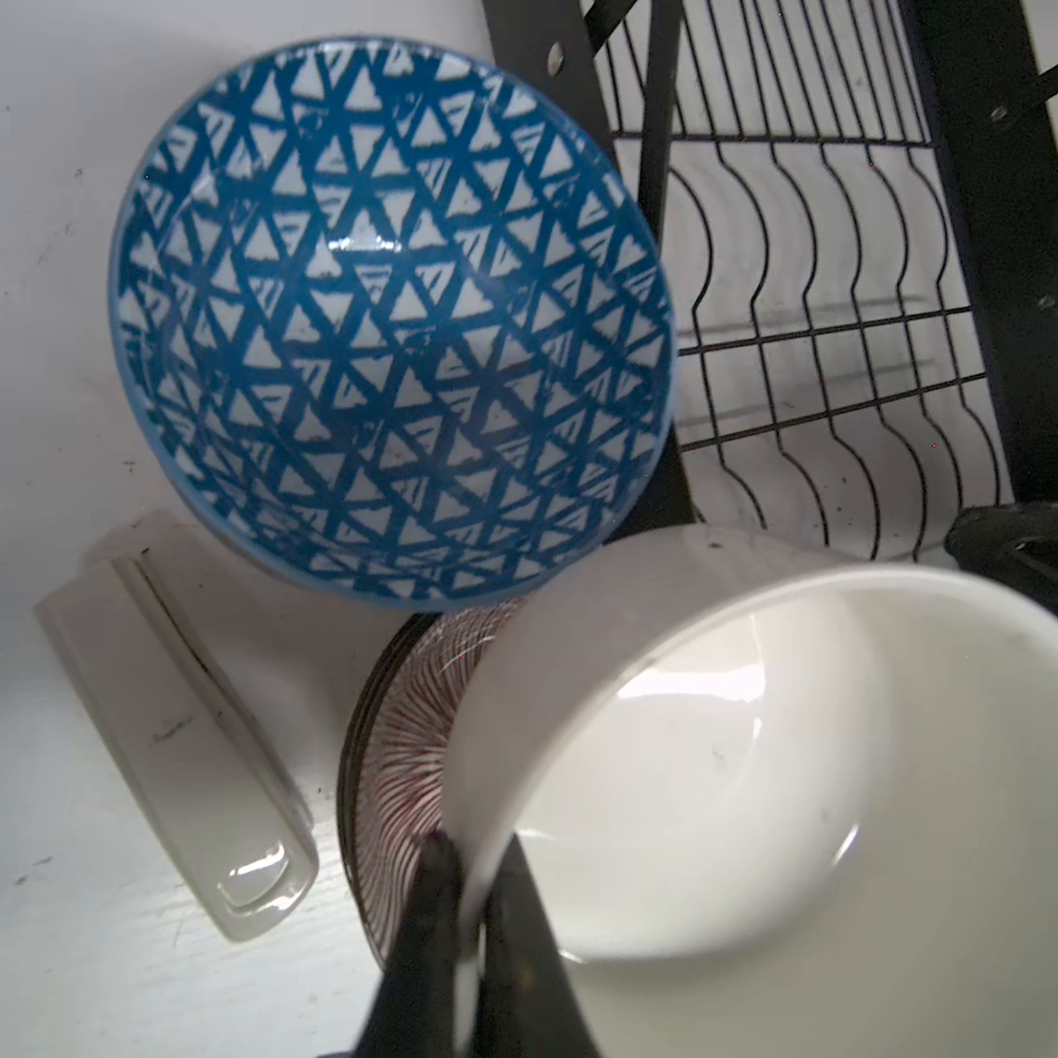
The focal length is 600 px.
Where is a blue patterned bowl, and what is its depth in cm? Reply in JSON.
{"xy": [397, 336], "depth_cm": 17.1}
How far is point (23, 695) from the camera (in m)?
0.175
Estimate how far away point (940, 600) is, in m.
0.089
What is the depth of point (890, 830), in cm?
12.2
